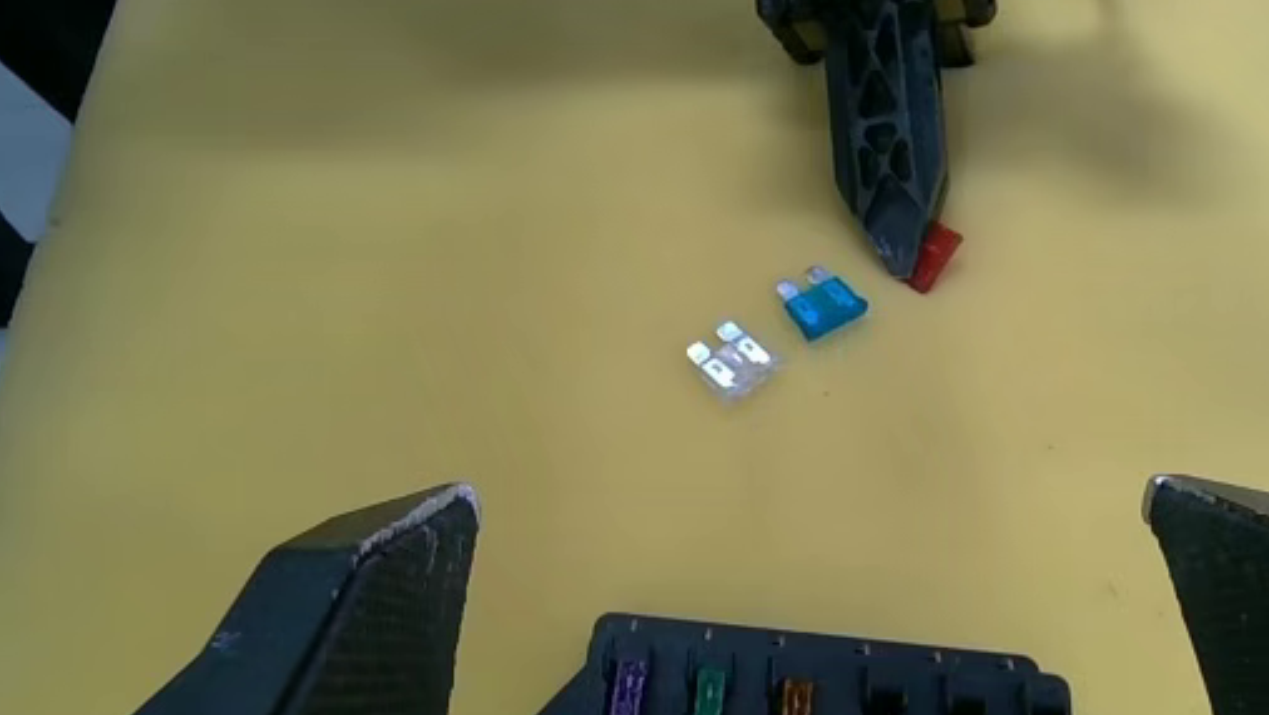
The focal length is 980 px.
Q: Judging by the image, how wide do you think the blue fuse at <818, 302> is?
(A) 1.7 cm (B) 2.8 cm
A: A
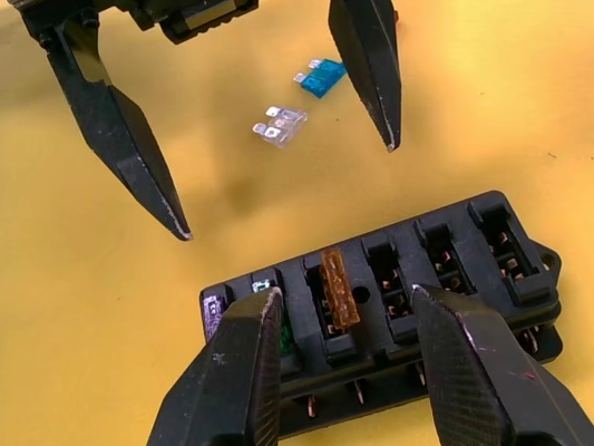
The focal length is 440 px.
Q: Judging by the image, how wide do you think the teal fuse at <320, 75> is?
A: 1.9 cm
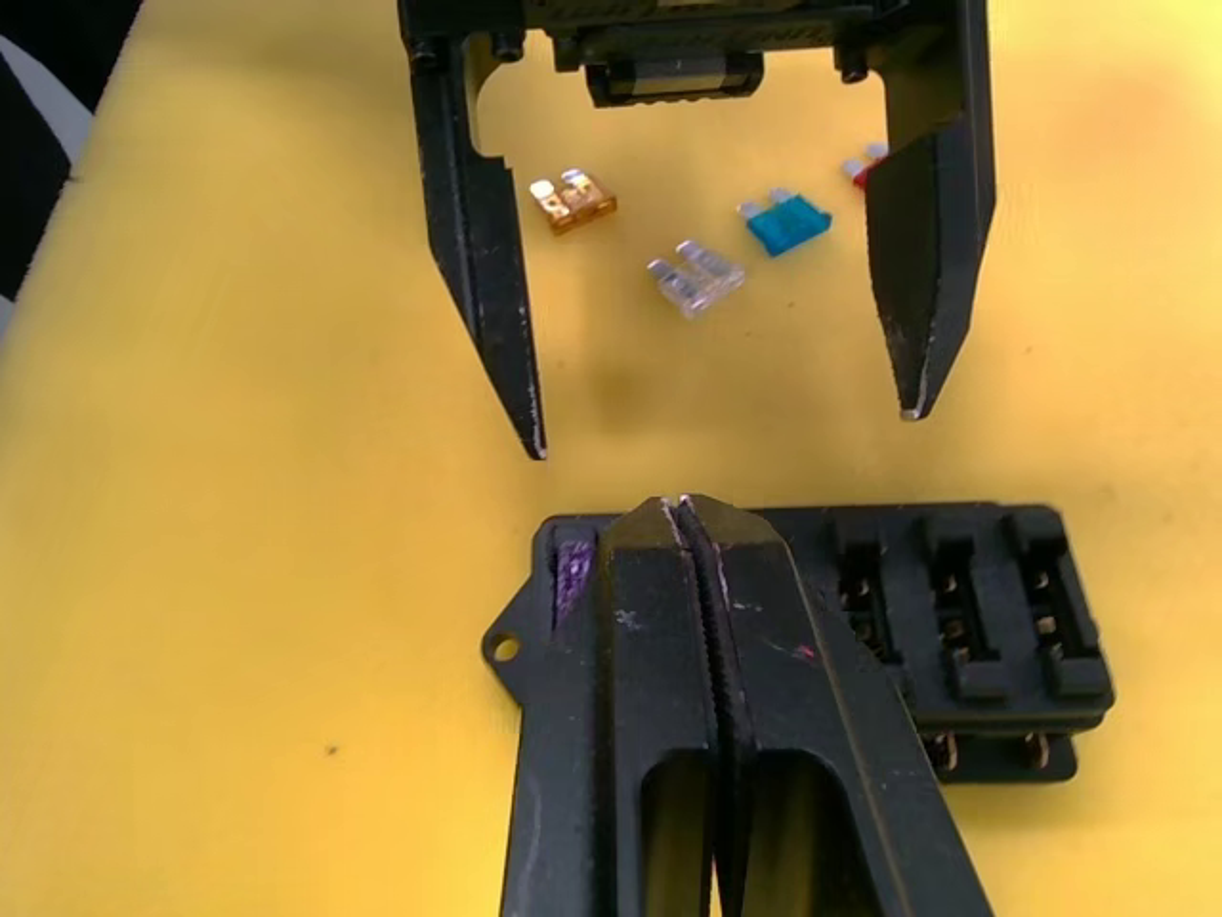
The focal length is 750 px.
Q: Judging by the image, how wide do you think the amber fuse at <575, 197> is?
A: 1.7 cm
